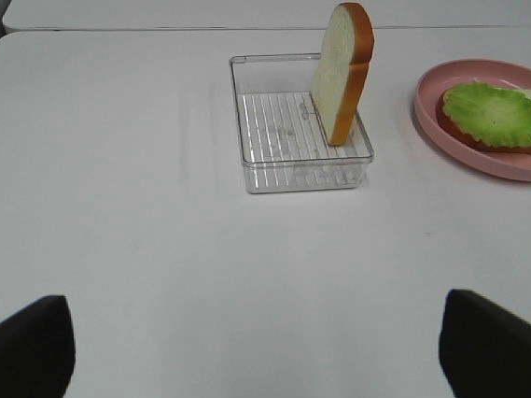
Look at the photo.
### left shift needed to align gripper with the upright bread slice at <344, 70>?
no

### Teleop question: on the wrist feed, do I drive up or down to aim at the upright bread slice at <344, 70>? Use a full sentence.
To line up on the upright bread slice at <344, 70>, the camera view shows the gripper should go up.

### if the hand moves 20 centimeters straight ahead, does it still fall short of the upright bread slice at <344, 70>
yes

